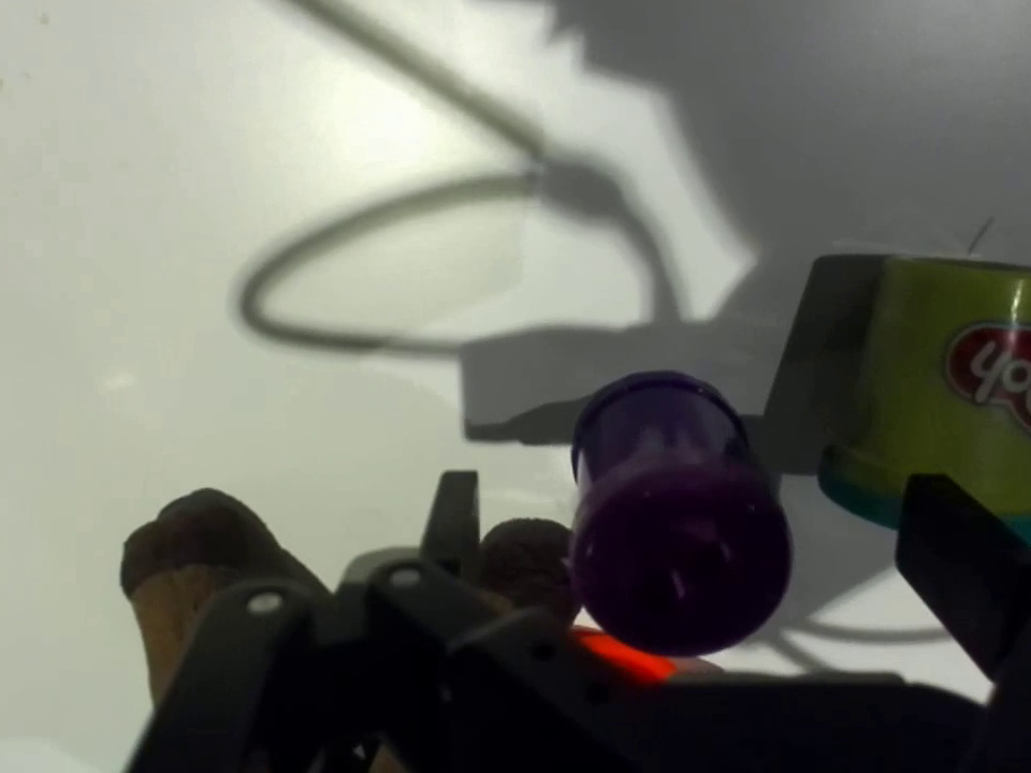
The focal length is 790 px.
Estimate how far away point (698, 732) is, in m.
0.077
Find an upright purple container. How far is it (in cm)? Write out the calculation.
Position in the image: (680, 569)
Endpoints: (575, 514), (784, 514)
Span in the image = 784 - 575 = 209 px
True span ~ 4.3 cm
Depth = focal length * true span / span in the image = 790 * 4.3 / 209 = 16.3 cm
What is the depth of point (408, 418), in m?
0.217
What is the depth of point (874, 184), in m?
0.187
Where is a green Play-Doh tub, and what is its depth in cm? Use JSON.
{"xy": [964, 376], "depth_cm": 16.2}
